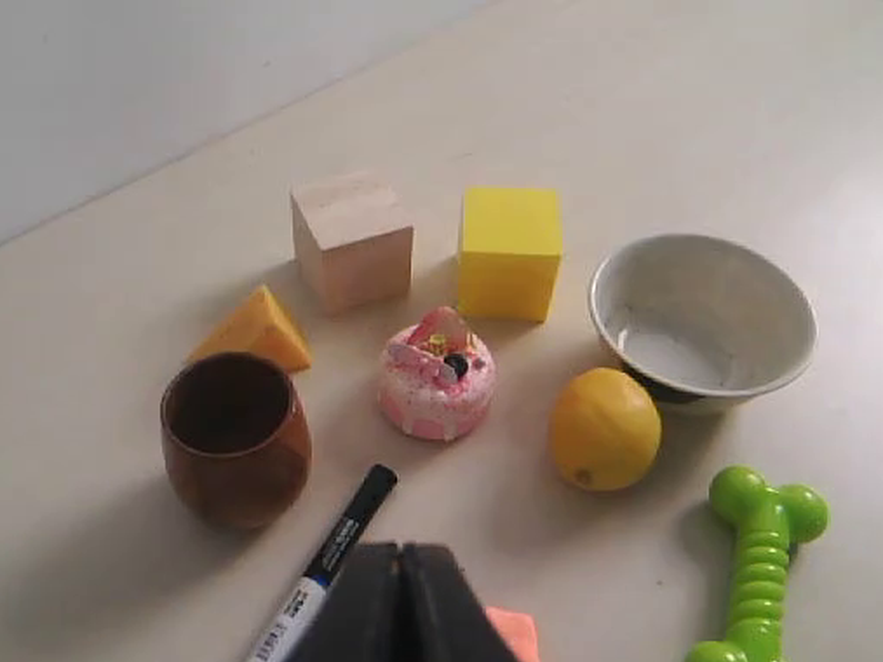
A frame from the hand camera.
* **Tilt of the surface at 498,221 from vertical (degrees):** 88
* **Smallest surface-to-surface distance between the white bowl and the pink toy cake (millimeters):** 65
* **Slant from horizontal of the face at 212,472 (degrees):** 82
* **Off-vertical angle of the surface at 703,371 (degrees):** 87
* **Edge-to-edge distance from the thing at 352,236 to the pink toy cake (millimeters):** 65
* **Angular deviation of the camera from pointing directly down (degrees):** 42
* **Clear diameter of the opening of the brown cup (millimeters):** 63
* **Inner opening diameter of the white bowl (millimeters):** 115
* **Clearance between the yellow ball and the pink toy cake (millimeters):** 37
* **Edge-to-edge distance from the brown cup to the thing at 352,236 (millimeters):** 99
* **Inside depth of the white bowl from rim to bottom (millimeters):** 52
